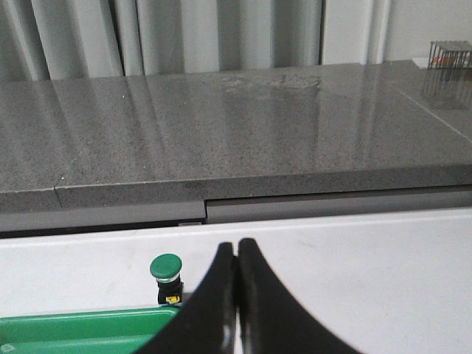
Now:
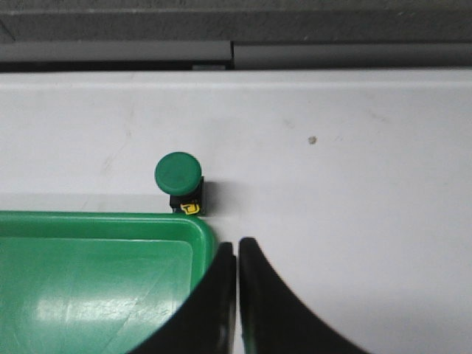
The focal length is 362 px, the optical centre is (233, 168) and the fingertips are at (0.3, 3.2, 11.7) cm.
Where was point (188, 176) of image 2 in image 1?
[172, 266]
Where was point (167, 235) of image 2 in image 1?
[155, 329]
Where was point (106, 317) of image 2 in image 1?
out of view
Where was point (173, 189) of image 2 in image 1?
[162, 274]
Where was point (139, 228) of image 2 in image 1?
[133, 323]
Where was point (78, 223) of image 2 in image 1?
[87, 320]
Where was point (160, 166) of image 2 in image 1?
[154, 261]
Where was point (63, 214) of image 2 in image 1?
[76, 314]
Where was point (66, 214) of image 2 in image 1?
[79, 314]
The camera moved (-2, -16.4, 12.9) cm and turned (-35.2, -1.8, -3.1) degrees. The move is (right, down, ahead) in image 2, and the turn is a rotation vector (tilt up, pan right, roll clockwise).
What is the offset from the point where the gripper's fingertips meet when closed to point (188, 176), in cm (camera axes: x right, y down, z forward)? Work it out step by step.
In image 1: (172, 266)
Lens distortion: small
With the camera's turn undone = (172, 266) rotated by (35.2, 1.8, 3.1) degrees = (183, 33)
Shift in y = 33 - 176 = -143 px
Pixels from centre = 33 - 168 = -135 px
Depth = (focal length * move down - pixels from centre * move ahead) / shift = (362 * (-16.4) - (-135) * 12.9) / (-143) = (-5936.8 - (-1741.5)) / (-143) = -4195.3 / (-143) = 29.3 cm
Right of the camera = (x - centre x) * depth / focal length = (188 - 233) * 29.3 / 362 = -3.6 cm
Down from the camera = (y - centre y) * depth / focal length = (176 - 168) * 29.3 / 362 = 0.6 cm
Offset = (right, down, depth) - fingertips = (-3.6, 0.6, 29.3) - (0.3, 3.2, 11.7) = (-3.9, -2.6, 17.6) cm
Between the fingers? no
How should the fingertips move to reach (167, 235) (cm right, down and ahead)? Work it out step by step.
In image 1: (155, 329)
Lens distortion: small
With the camera's turn undone = (155, 329) rotated by (35.2, 1.8, 3.1) degrees = (170, 92)
Shift in y = 92 - 235 = -143 px
Pixels from centre = 92 - 168 = -76 px
Depth = (focal length * move down - pixels from centre * move ahead) / shift = (362 * (-16.4) - (-76) * 12.9) / (-143) = (-5936.8 - (-980.4)) / (-143) = -4956.4 / (-143) = 34.7 cm
Right of the camera = (x - centre x) * depth / focal length = (167 - 233) * 34.7 / 362 = -6.3 cm
Down from the camera = (y - centre y) * depth / focal length = (235 - 168) * 34.7 / 362 = 6.4 cm
Offset = (right, down, depth) - fingertips = (-6.3, 6.4, 34.7) - (0.3, 3.2, 11.7) = (-6.6, 3.2, 23.0) cm
Between the fingers? no
